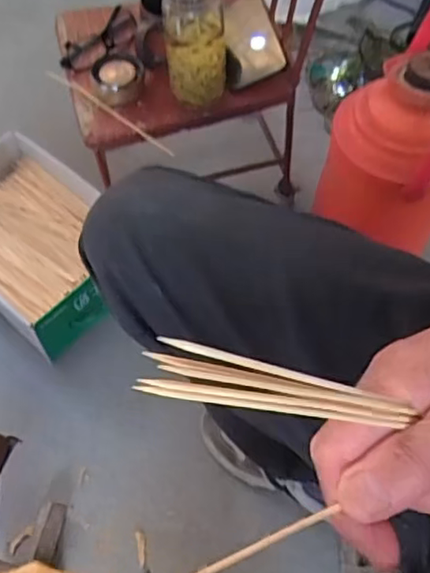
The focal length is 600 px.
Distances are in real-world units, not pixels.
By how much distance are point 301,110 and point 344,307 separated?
0.77 metres

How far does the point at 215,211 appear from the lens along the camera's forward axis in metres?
0.43

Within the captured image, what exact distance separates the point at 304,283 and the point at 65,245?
0.50 meters

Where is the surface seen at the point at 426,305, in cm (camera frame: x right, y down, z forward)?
(13.4, 1.0, 40.4)

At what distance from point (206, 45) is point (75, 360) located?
433 millimetres

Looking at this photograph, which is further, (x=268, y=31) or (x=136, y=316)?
(x=268, y=31)

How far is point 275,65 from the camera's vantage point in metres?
0.83

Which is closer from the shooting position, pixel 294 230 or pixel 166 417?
pixel 294 230

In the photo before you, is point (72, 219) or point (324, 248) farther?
point (72, 219)

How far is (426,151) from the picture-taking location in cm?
62.8

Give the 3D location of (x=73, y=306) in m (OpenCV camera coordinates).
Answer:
(-0.184, 0.025, 0.768)

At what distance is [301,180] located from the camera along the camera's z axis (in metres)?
1.07

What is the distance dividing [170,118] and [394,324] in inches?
16.77

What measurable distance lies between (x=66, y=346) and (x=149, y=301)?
0.40m

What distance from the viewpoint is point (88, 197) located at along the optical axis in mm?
839

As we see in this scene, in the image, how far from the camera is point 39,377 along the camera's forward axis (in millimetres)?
788

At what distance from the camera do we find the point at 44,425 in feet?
2.48

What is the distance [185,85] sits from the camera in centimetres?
70.0

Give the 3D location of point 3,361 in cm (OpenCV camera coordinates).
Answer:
(-29.0, 10.2, 80.6)

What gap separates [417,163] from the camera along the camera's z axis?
25.04 inches

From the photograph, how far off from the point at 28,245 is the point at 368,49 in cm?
72.4

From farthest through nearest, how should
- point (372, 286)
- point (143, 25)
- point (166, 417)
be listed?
point (166, 417) → point (143, 25) → point (372, 286)

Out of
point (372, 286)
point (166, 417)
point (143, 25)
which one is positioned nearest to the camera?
point (372, 286)
